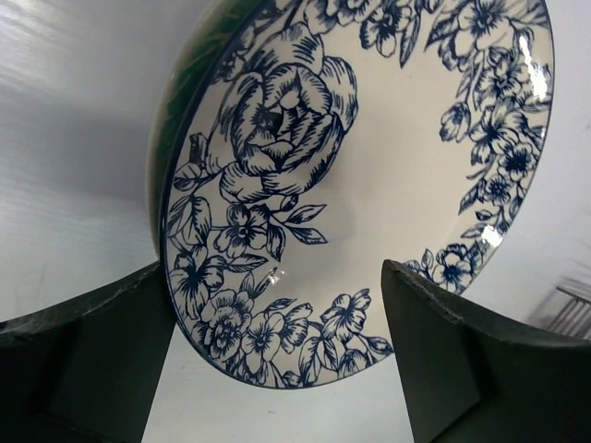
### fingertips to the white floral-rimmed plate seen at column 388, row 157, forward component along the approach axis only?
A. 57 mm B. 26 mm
A. 57 mm

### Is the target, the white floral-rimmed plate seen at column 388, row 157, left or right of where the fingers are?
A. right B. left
A. right

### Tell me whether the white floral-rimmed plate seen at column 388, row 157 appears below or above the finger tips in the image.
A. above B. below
A. above

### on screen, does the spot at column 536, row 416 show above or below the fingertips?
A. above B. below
B. below

